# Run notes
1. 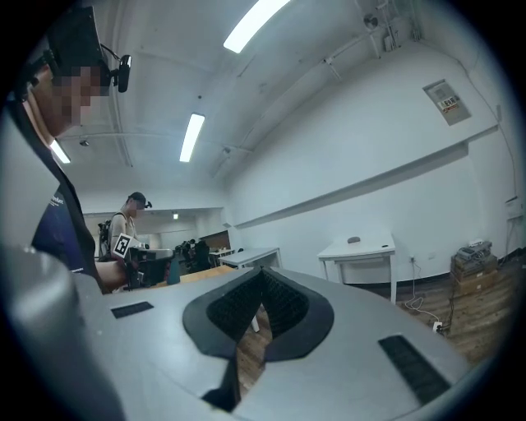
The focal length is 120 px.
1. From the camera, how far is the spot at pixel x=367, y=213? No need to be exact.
about 1.5 m
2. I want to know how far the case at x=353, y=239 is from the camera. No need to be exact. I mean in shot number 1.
about 1.4 m
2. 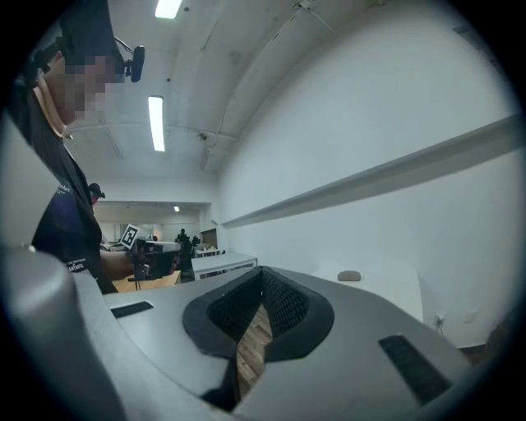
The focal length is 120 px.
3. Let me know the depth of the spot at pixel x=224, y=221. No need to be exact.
about 3.2 m
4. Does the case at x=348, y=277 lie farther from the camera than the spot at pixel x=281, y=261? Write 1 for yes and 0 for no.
0
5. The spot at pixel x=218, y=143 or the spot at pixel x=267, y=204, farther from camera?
the spot at pixel x=218, y=143
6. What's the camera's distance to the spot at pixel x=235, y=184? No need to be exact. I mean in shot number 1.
about 3.8 m
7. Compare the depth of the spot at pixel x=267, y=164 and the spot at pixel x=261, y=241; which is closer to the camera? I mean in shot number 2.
the spot at pixel x=267, y=164
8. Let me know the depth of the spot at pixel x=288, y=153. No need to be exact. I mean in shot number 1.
about 2.2 m
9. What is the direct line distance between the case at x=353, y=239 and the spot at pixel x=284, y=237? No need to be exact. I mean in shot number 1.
about 1.5 m
